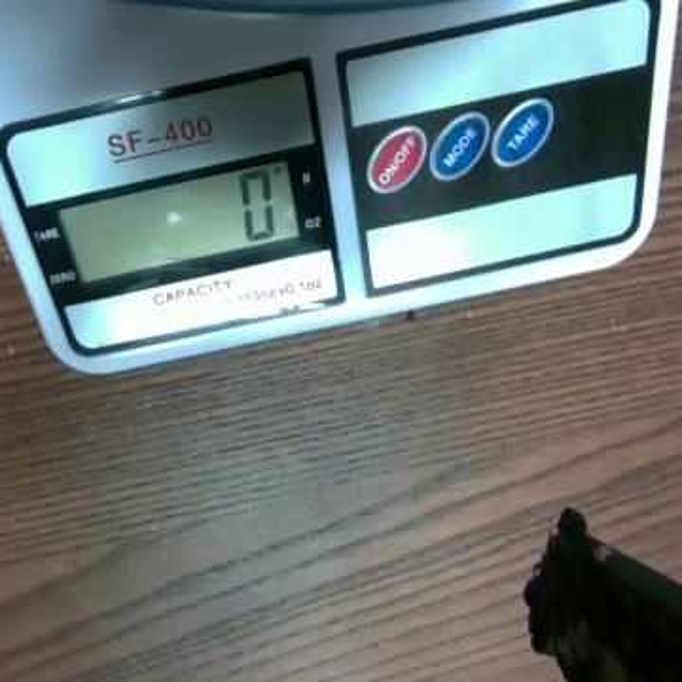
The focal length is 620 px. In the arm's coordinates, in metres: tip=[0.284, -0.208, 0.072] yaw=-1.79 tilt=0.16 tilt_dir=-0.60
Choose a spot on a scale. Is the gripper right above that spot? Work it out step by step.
Scale: pixel (504, 213)
Where the gripper would land: (237, 375)
Offset right in the picture ≈ 0.062 m
Offset up in the picture ≈ 0.048 m
Picture right, in the arm's axes = (cos(yaw), sin(yaw)) = (cos(-1.79), sin(-1.79)) = (-0.217, -0.976)
Picture up, in the arm's axes = (-sin(yaw), cos(yaw)) = (0.976, -0.217)
Move = offset right × picture right + offset up × picture up = 0.062 × (-0.217, -0.976) + 0.048 × (0.976, -0.217) = (0.033, -0.071) m
Target = tip + move = (0.284, -0.208) + (0.033, -0.071) = (0.317, -0.279) m
Distance to move = √(0.033² + (-0.071)²) = 0.078 m
Lined up (within 0.02 m)? 0.078 ≥ 0.02, so no
